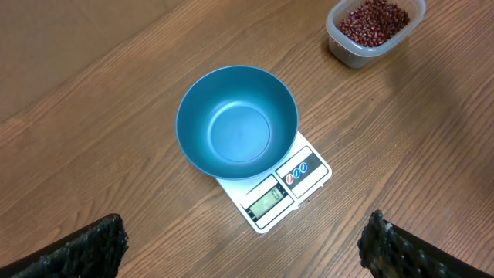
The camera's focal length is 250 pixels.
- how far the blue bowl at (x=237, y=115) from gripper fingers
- 12.9 in, roughly.
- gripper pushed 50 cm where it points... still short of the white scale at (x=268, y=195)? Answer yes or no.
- No.
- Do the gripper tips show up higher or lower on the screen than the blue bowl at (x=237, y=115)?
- The gripper tips are lower in the picture.
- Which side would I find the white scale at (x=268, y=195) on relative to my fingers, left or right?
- Right, I think.
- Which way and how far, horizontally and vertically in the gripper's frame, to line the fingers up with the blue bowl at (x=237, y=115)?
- You'd move 0.7 in left and 2.9 in down.
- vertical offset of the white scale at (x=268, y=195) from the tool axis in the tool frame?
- Move 6.9 in down.
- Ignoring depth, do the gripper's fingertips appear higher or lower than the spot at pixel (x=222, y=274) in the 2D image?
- In the 2D image, the gripper's fingertips appear higher than the spot at pixel (x=222, y=274).
